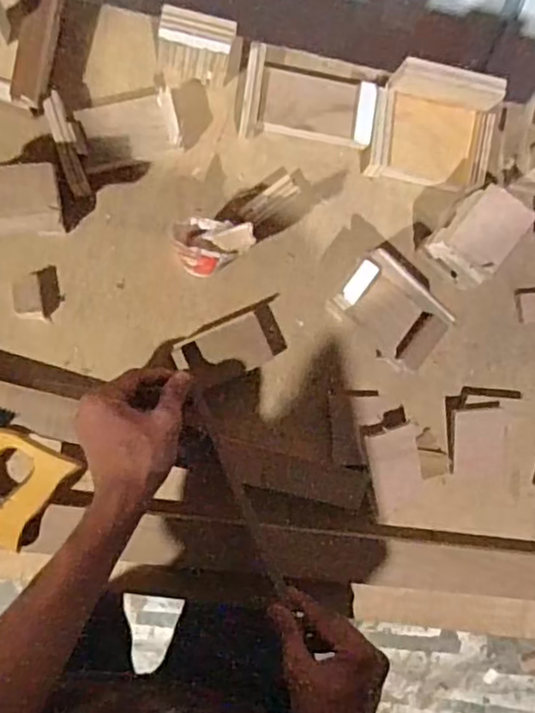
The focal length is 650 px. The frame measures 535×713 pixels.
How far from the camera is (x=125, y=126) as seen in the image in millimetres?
594

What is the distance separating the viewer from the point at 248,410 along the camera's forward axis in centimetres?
61.0

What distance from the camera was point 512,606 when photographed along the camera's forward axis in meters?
0.661

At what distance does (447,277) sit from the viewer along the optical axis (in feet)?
2.123

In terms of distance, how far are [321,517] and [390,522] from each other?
0.069 m

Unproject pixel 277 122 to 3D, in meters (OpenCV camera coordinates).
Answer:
(0.009, -0.217, 0.626)

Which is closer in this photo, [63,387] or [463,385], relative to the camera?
[63,387]

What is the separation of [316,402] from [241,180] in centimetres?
22.2

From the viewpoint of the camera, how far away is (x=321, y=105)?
2.054ft

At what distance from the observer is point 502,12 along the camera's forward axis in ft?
3.591

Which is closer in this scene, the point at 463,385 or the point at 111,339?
the point at 111,339

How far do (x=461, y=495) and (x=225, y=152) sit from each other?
0.405 m

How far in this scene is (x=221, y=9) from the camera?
111.3cm

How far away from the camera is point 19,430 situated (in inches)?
21.81

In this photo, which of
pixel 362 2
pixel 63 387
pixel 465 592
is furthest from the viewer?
pixel 362 2

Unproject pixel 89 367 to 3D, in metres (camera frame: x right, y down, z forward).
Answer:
(-0.164, 0.010, 0.596)

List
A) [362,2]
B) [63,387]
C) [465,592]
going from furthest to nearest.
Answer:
[362,2], [465,592], [63,387]

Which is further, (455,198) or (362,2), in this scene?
(362,2)

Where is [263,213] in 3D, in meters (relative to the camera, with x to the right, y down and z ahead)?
(-0.004, -0.131, 0.616)

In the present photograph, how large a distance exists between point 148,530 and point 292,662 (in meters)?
0.169

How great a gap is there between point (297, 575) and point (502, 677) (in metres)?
1.190

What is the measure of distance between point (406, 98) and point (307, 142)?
101 millimetres

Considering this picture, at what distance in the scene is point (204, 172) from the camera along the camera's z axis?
61.9 cm
